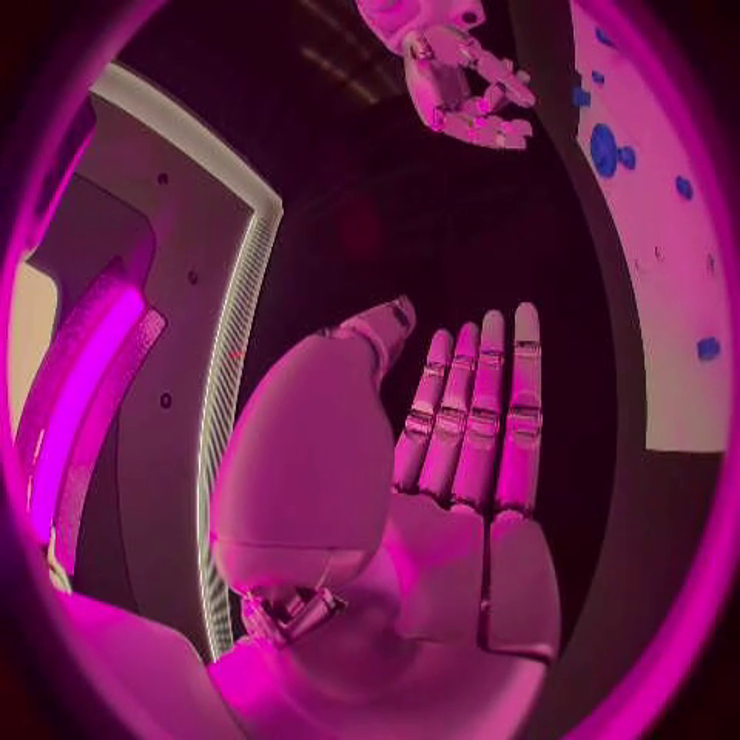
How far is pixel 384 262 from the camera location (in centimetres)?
75.5

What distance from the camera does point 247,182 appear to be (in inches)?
48.88

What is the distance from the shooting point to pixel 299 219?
123.8 cm

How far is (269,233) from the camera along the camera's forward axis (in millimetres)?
1387

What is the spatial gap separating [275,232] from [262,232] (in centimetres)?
10.1

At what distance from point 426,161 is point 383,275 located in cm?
52.5

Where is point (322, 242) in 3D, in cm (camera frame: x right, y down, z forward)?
(-26.7, -54.2, 101.0)

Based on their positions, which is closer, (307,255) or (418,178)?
(418,178)

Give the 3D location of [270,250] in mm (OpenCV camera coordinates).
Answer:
(-758, -710, 1337)

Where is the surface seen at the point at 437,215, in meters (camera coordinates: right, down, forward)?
(0.235, -0.463, 0.674)

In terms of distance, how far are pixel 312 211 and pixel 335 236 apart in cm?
40.4

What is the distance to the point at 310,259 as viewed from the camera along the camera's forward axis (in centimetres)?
103.5

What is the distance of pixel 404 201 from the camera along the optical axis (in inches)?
30.28

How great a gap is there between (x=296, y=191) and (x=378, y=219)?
1.09 m

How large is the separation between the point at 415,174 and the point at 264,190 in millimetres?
1345

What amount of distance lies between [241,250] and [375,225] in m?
1.11

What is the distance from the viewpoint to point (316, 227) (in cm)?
108.5

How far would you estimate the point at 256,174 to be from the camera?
1261mm

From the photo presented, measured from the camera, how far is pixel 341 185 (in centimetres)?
105.8
